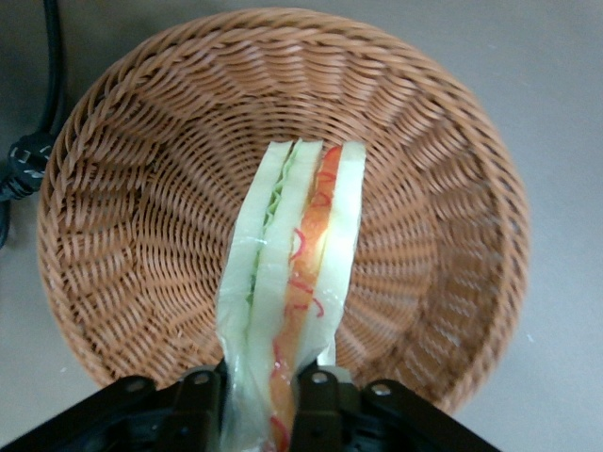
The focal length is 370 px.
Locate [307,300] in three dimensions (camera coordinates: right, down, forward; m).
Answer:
(0.001, 0.025, 0.131)

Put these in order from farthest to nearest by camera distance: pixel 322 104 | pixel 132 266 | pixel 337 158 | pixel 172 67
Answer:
pixel 132 266
pixel 322 104
pixel 172 67
pixel 337 158

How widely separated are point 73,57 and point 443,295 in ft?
0.969

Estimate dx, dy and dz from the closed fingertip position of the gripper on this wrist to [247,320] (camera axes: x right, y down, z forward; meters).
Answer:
(-0.008, -0.020, -0.034)

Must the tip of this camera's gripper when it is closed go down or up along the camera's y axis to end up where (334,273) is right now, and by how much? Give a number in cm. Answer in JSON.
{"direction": "up", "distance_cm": 3.6}

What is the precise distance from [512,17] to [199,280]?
267mm

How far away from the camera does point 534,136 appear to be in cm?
24.2

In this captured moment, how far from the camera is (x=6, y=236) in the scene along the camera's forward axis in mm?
274

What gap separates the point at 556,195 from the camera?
0.251 metres

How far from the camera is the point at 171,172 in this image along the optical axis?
24.7 cm

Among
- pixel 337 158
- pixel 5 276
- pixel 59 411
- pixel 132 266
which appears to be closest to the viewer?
pixel 337 158

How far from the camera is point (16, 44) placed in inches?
9.48

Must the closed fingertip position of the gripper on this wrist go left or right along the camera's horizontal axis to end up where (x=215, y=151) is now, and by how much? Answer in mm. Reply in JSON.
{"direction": "left", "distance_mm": 47}

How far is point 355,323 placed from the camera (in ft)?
0.881

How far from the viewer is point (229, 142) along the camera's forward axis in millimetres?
240

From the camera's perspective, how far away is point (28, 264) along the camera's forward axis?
0.284 metres

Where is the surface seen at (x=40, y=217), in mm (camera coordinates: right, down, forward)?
(-156, -8, 216)

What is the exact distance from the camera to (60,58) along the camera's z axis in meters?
0.241

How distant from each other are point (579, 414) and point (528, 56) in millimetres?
282

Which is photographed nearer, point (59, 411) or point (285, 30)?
point (285, 30)

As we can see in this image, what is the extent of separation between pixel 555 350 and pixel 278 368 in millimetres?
265

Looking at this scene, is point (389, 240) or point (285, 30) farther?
point (389, 240)

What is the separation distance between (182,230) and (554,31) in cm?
27.2

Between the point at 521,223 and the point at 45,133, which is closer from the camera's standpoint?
the point at 521,223

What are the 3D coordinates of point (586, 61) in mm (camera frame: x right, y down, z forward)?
(177, -106, 229)

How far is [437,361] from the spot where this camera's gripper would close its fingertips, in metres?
0.135

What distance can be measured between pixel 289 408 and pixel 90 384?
0.905ft
